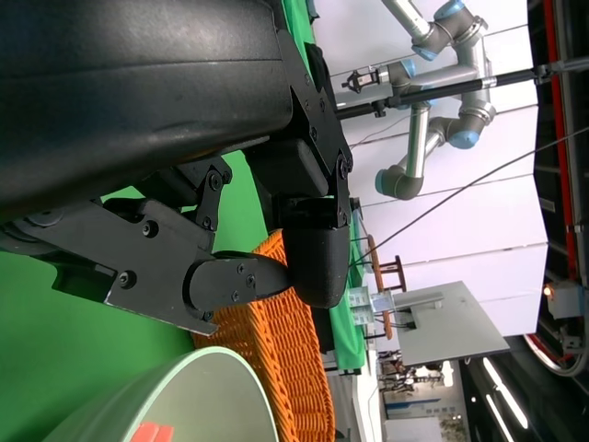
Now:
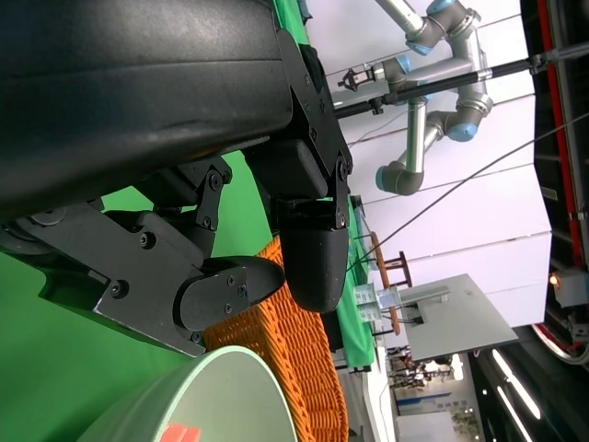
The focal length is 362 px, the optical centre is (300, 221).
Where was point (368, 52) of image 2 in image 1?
[374, 54]
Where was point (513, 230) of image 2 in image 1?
[509, 240]
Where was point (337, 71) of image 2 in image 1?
[342, 72]
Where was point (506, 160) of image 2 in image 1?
[506, 169]
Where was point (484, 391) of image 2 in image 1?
[473, 399]
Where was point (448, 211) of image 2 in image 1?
[446, 217]
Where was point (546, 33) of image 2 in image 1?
[551, 45]
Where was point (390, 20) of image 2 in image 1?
[397, 24]
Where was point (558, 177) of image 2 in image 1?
[556, 189]
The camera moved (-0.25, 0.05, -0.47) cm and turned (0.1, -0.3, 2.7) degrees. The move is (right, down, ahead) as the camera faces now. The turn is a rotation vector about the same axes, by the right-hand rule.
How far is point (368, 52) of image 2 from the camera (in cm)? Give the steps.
Match in image 1: (374, 54)
Lens distortion: small
Corrected for the turn = (374, 54) rotated by (-0.1, 0.3, -2.7) degrees = (368, 51)
Disparity in y = 51 − 52 = -1 px, too small to triangulate
Depth ≈ 176.2 cm
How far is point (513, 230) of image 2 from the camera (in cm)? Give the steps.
Match in image 1: (509, 240)
Lens distortion: small
Corrected for the turn = (509, 240) rotated by (-0.1, 0.3, -2.7) degrees = (512, 231)
Disparity in x = 512 − 513 = -1 px, too small to triangulate
Depth ≈ 192.9 cm
